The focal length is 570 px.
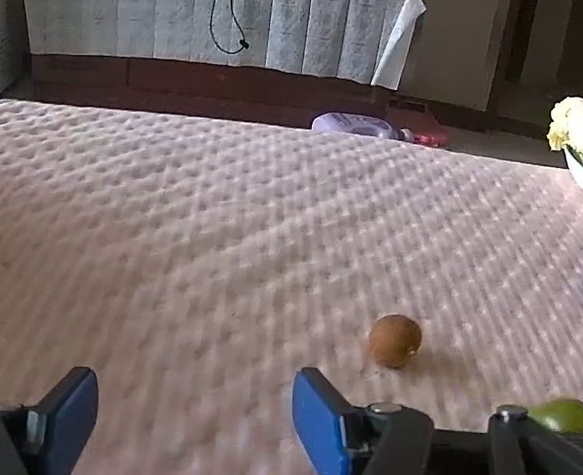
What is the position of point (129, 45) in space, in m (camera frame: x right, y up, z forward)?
(-0.482, 0.591, 1.631)

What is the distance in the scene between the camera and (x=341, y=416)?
11.6 centimetres

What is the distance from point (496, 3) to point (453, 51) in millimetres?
266

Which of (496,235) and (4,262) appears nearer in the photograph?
(4,262)

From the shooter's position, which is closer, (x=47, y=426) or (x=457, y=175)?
(x=47, y=426)

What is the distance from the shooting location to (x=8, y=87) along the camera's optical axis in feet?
5.829

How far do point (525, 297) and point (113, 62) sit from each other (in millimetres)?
1591

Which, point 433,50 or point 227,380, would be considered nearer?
point 227,380

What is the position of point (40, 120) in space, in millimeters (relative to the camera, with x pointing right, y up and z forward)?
(-208, 100, 441)

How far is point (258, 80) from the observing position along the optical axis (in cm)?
169.9

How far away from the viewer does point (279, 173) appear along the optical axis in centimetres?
42.3

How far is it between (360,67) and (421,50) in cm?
48.4

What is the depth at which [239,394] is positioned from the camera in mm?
230

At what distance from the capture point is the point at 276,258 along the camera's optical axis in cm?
32.3

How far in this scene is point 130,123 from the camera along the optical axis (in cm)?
46.7

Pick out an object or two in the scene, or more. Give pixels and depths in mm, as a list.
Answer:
- covered TV bench (214,9): 1581 mm

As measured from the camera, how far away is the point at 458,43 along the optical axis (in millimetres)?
2043

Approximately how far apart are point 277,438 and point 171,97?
161.9cm
